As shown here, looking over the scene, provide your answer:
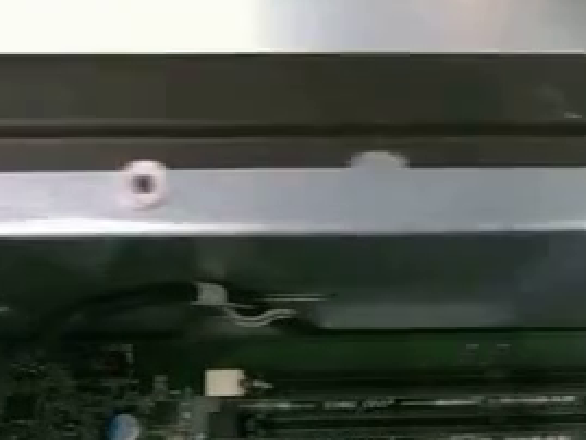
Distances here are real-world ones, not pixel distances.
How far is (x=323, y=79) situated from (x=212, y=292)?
0.11m

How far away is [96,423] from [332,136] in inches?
6.40

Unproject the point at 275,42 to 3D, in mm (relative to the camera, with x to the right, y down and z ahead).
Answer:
(-5, -57, 281)

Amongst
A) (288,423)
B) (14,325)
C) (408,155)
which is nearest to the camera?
(408,155)

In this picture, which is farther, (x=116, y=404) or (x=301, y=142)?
(x=116, y=404)

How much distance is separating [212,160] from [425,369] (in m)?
0.15

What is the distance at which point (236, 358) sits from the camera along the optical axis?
230 millimetres

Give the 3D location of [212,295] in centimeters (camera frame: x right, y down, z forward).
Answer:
(-1.7, 1.6, 18.9)

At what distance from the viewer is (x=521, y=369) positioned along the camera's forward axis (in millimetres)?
225

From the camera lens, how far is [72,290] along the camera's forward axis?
174mm

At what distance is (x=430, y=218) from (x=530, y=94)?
0.64 inches

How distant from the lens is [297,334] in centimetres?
23.0

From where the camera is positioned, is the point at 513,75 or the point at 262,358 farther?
the point at 262,358

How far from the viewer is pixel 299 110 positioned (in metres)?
0.09

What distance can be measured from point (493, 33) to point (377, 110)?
20.8cm

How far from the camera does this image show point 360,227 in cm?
8.5

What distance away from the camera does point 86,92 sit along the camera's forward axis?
8.9cm

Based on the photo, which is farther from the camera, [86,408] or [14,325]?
[86,408]

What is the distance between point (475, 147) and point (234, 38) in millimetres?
205

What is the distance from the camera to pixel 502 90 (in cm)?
8.6

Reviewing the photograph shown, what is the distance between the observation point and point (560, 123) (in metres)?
0.09

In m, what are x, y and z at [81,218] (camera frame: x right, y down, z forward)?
(-0.020, 0.000, 0.087)

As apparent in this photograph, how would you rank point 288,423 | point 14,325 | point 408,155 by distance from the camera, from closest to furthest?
point 408,155, point 14,325, point 288,423
